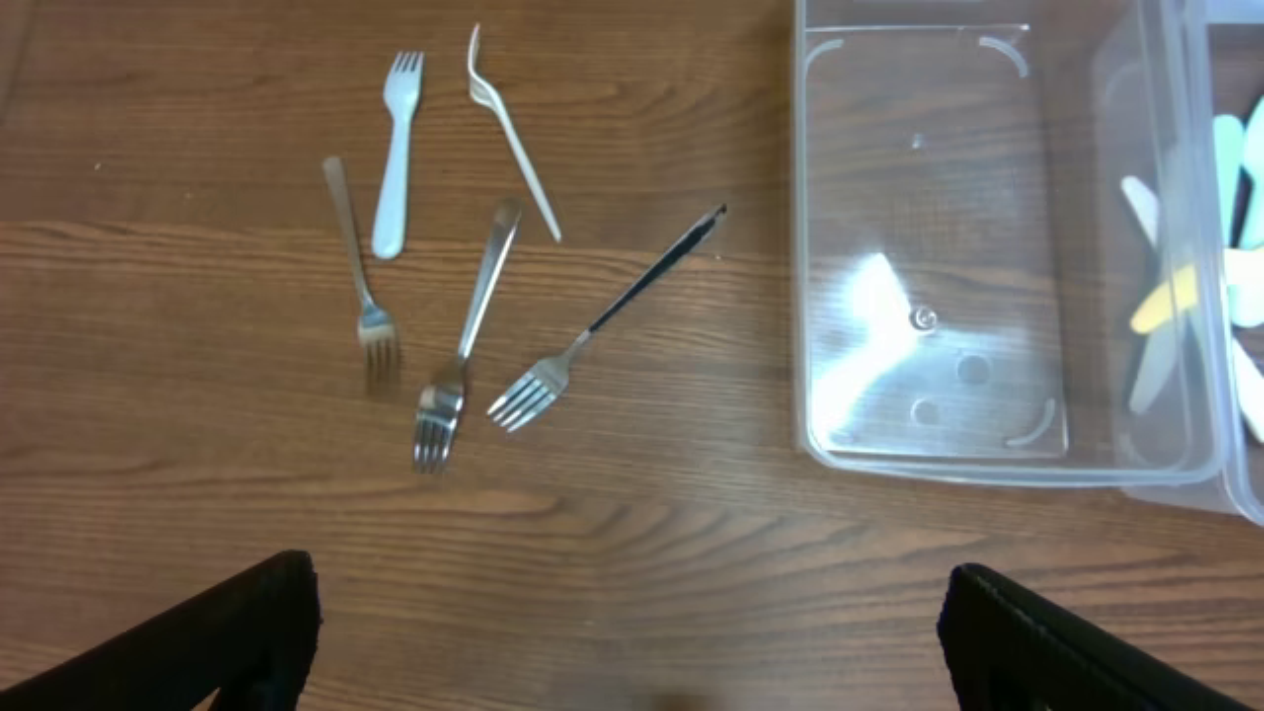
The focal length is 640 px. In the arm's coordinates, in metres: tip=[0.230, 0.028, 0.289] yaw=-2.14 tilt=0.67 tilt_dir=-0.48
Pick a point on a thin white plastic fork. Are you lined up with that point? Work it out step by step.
Thin white plastic fork: at (401, 95)
Where the gripper would land if it went straight down: (666, 516)
Gap right in the image: about -0.185 m
Gap up in the image: about 0.286 m
Image right, in the arm's axes = (cos(yaw), sin(yaw)) = (cos(-2.14), sin(-2.14)) = (-0.539, -0.842)
Image up, in the arm's axes = (-sin(yaw), cos(yaw)) = (0.842, -0.539)
Move = gap right * image right + gap up * image up = -0.185 * (-0.539, -0.842) + 0.286 * (0.842, -0.539) = (0.341, 0.002) m
New position = tip + move = (0.230, 0.028) + (0.341, 0.002) = (0.571, 0.030) m
Distance to move = sqrt(0.341^2 + 0.002^2) = 0.341 m
Lined up (within 0.02 m)? 0.341 >= 0.02, so no
